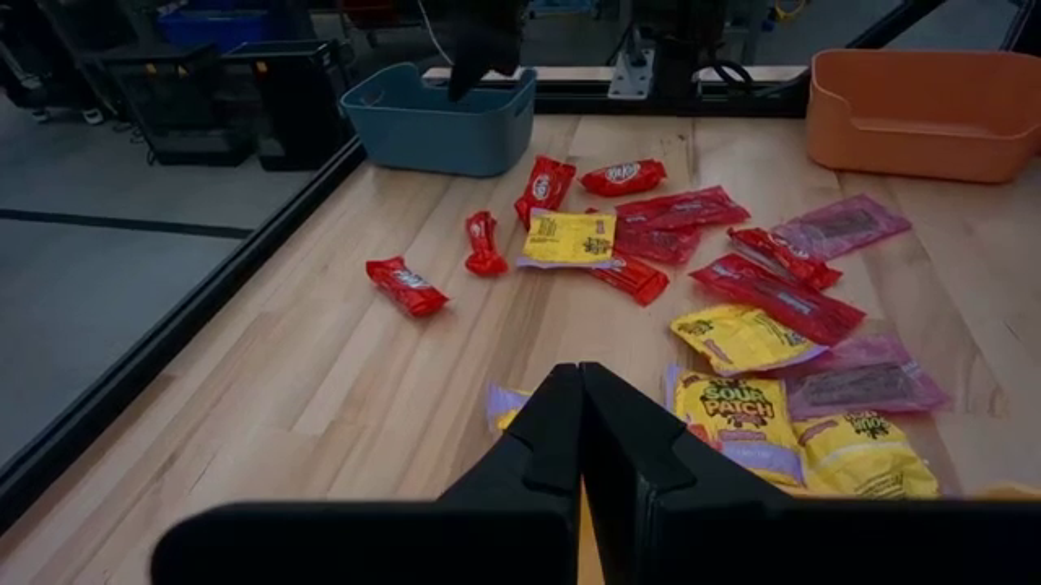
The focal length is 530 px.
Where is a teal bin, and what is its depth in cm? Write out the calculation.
Location: (425, 132)
Endpoints: (346, 115), (533, 125)
Span in the image = sqrt((533 - 346)^2 + (125 - 115)^2) = 187 px
Physical span: about 20.5 cm
Depth = focal length * physical span / span in the image = 530 * 20.5 / 187 = 58.1 cm
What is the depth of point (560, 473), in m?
0.063
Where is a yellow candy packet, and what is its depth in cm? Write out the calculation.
Location: (570, 242)
Endpoints: (528, 237), (612, 244)
Span in the image = sqrt((612 - 528)^2 + (244 - 237)^2) = 84 px
Physical span: about 7.3 cm
Depth = focal length * physical span / span in the image = 530 * 7.3 / 84 = 46.1 cm
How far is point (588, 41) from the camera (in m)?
3.396
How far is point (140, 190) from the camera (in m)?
2.453
